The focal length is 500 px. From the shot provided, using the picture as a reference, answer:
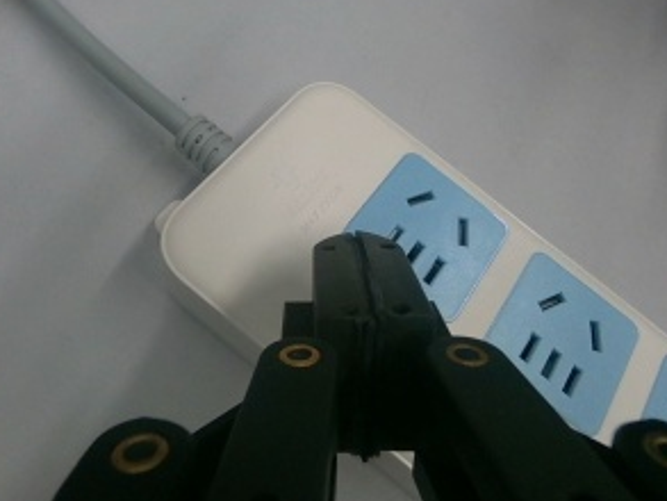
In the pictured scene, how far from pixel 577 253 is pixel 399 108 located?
7.9 centimetres

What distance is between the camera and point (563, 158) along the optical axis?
0.19 metres

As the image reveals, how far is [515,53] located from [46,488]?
0.694 feet

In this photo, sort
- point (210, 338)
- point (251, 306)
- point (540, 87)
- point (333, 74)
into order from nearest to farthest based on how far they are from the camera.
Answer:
point (251, 306)
point (210, 338)
point (333, 74)
point (540, 87)

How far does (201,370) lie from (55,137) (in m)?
0.08

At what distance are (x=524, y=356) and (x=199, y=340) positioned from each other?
82 mm

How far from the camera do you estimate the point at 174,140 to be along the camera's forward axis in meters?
0.15

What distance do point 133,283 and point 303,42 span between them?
0.10 meters

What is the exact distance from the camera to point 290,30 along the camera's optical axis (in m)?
0.17

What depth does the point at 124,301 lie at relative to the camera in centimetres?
12.9

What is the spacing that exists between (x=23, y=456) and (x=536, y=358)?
12.4cm

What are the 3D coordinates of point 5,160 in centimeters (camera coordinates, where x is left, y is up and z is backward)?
(9.3, 2.5, -13.4)

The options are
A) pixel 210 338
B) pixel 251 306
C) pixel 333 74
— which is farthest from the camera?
pixel 333 74

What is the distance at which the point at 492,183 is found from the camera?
174 mm

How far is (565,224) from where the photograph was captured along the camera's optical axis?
176 mm

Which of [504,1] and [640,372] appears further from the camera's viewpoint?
[504,1]

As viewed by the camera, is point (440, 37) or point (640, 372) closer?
point (640, 372)

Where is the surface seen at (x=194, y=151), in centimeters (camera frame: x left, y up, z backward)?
(3.8, 2.7, -13.2)

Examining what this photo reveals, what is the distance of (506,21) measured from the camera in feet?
0.67

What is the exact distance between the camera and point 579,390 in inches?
4.79

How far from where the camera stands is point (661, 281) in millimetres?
178

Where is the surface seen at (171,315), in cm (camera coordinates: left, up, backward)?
(4.4, -1.7, -13.1)

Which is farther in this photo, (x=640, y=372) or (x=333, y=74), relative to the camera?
(x=333, y=74)
